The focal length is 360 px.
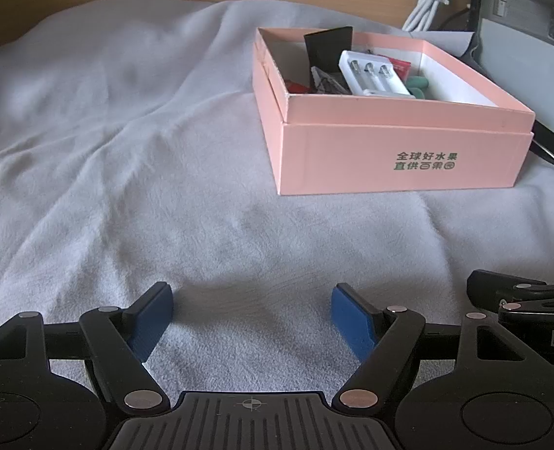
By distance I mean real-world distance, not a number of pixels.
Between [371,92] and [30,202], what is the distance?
262 millimetres

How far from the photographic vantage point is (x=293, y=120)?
0.192 m

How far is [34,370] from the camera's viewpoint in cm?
6.2

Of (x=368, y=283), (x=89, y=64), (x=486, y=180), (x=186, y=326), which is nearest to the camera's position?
(x=186, y=326)

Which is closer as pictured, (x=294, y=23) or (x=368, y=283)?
(x=368, y=283)

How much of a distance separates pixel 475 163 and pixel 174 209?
0.674 ft

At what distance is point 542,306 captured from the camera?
109 mm

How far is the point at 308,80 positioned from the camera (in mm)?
357

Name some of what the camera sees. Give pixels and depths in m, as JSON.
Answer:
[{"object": "crinkled grey-white cloth", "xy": [63, 185], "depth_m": 0.222}]

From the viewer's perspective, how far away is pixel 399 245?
0.642ft

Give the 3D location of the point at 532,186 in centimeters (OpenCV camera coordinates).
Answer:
(21.6, -2.9, 25.0)

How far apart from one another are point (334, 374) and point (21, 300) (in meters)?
0.153

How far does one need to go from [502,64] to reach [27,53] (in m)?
0.515

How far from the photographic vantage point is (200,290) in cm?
16.7

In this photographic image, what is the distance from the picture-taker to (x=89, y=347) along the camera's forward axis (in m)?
0.078

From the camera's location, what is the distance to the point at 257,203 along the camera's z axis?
220mm

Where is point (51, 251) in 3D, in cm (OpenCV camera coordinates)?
(-12.7, 1.6, 17.7)

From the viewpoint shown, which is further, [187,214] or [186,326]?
[187,214]
